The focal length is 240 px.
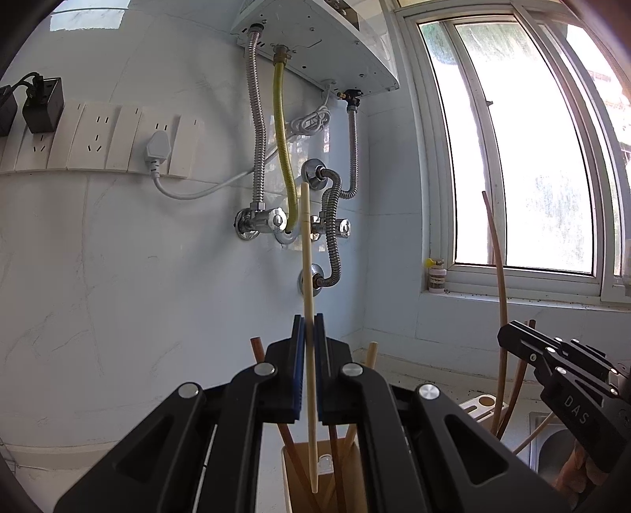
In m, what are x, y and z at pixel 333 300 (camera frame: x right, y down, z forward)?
(0.045, 0.077, 0.530)

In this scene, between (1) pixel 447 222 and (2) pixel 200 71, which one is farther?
(1) pixel 447 222

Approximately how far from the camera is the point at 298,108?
40.4 cm

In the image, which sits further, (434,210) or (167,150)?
(434,210)

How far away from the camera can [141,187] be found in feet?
0.756

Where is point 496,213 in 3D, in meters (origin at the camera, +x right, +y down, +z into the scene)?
(0.475, -0.133, 0.483)

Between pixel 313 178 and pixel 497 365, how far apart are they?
1.881 ft

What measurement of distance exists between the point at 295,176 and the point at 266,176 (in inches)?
2.82

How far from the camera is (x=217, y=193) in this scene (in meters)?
0.312

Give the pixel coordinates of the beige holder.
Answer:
(284,469)

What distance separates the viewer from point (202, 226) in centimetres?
30.1

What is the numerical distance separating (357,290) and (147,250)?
0.479m

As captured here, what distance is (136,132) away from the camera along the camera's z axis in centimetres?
20.4

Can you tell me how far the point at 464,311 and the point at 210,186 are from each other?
55.2cm

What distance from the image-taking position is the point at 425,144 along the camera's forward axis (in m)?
0.550

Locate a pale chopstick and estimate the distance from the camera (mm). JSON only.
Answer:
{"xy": [307, 252], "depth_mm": 137}

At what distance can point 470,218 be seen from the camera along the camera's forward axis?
20.87 inches

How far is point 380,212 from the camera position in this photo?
0.599m

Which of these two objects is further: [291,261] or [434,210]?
[434,210]
